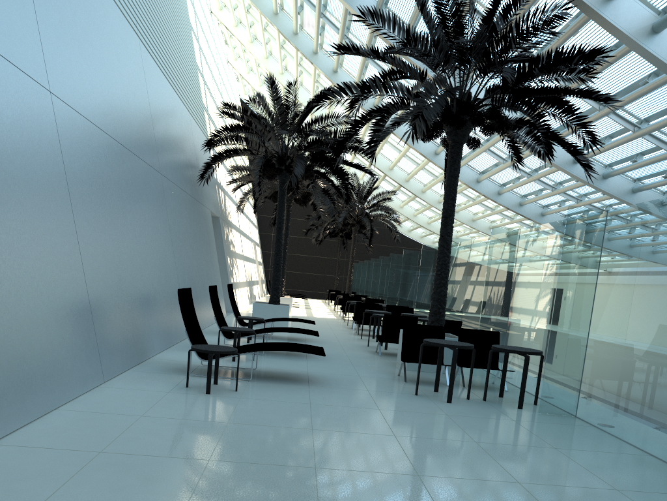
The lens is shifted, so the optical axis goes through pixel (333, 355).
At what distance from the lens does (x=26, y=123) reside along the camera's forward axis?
5564mm

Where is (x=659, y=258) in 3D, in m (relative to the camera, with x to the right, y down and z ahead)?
(3.43, -1.03, 5.97)

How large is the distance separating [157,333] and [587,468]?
6.88 m

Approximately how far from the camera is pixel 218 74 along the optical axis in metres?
25.6

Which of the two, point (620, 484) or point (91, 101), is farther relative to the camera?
point (91, 101)

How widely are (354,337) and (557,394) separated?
821 centimetres

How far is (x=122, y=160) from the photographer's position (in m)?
8.70

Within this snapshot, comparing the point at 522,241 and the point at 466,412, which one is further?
the point at 522,241

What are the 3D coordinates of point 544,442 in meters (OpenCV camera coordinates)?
(2.21, 0.90, 5.93)

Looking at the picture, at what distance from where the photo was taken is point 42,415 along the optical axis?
16.9ft

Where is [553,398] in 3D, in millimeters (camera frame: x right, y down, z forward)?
(2863, 552, 7374)

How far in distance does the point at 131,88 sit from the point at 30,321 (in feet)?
21.0

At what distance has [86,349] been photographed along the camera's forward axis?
20.7ft

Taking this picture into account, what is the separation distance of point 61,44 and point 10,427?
16.0 ft

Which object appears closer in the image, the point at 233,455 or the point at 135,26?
the point at 233,455

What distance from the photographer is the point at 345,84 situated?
32.3 feet

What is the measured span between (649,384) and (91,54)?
8249mm

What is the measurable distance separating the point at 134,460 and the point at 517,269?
7.68 m

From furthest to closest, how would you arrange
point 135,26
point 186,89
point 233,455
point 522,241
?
point 186,89 > point 135,26 > point 522,241 > point 233,455

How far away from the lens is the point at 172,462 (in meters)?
4.26

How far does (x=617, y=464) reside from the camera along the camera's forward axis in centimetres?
535

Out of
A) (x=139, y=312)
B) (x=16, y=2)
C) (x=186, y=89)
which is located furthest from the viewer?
(x=186, y=89)

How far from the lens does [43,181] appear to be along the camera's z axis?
5.77 meters
